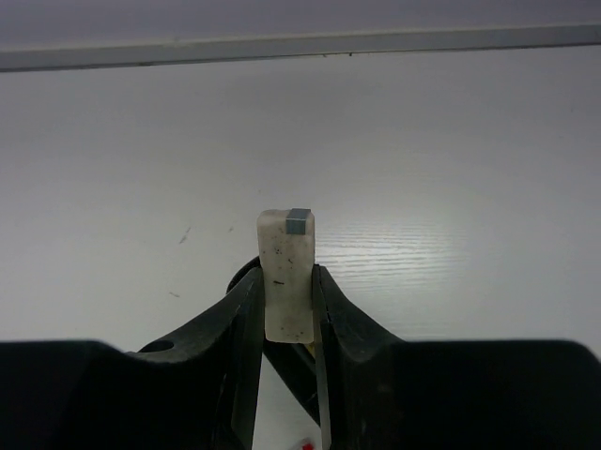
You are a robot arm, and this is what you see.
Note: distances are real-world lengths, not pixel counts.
The spot at <537, 25> and the spot at <346, 42> sit about 20.3 cm from each other.
The camera is separated from the spot at <573, 333> by 29.7 cm.
Between the spot at <346, 42> and the spot at <567, 199>, the greater distance from the camera belongs to the spot at <346, 42>.
The z-distance from the camera to the spot at <537, 25> is 38.7 cm.
Given the spot at <224, 66> and the spot at <221, 287>, the farther one from the lens is the spot at <224, 66>.
